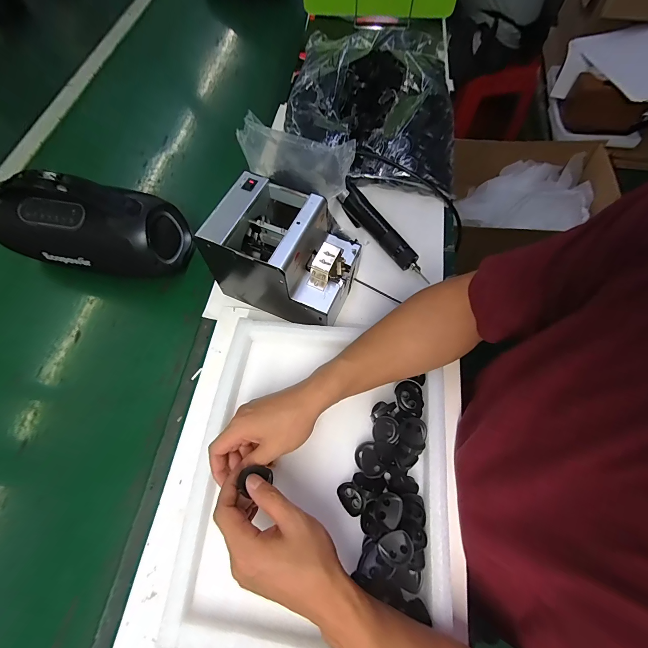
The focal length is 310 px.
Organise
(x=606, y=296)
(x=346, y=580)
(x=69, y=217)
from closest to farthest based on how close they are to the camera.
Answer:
(x=606, y=296) → (x=346, y=580) → (x=69, y=217)

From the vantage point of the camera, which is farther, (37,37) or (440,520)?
(37,37)

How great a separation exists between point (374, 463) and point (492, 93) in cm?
156.6

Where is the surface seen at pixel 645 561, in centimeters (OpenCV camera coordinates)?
(18.7, 13.8, 18.3)

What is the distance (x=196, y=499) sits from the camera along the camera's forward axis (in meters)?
0.348

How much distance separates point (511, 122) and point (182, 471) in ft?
5.884

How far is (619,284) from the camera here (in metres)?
0.216

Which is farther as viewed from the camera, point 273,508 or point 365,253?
point 365,253

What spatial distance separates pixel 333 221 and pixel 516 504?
17.46 inches

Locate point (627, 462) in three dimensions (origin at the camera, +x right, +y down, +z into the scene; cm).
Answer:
(18.8, 8.6, 19.6)

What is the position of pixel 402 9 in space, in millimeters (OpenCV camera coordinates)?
(211, -839, 841)

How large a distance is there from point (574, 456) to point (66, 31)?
1684 mm

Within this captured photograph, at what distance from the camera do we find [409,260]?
1.667ft

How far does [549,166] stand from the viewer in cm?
104.3

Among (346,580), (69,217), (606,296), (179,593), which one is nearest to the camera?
(606,296)

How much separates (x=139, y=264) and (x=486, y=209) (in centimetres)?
101.3

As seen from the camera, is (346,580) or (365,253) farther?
(365,253)

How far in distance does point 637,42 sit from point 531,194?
1329mm

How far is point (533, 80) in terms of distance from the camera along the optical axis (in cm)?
120.9

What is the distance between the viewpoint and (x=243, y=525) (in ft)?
0.920

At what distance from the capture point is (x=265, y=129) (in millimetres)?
406

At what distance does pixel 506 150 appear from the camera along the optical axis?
1024 mm

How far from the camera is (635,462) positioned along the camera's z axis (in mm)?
191
